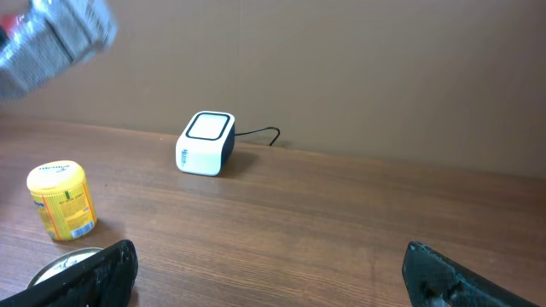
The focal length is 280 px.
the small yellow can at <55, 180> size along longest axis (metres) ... 0.101
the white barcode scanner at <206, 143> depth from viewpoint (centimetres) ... 50.6
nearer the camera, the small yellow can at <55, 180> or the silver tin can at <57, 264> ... silver tin can
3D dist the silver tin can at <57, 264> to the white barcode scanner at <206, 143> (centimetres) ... 28.0
